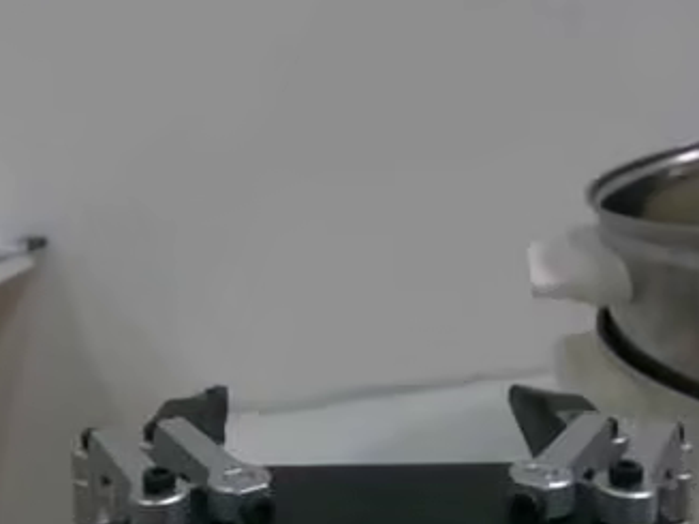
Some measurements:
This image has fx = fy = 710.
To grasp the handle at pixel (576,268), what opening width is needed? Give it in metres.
0.040 metres
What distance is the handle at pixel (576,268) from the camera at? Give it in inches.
13.1 inches
